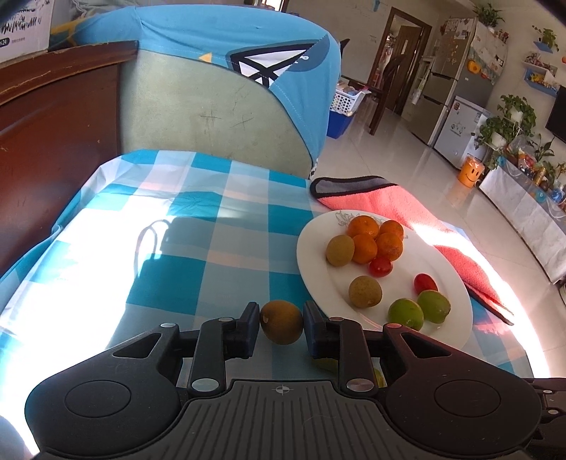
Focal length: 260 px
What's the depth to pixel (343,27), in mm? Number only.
3224

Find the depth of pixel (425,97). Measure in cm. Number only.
262.5

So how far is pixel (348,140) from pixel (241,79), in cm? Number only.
160.7

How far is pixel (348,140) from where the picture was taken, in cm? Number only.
172.9

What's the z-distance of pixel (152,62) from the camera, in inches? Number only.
10.5

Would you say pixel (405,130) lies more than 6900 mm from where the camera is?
no

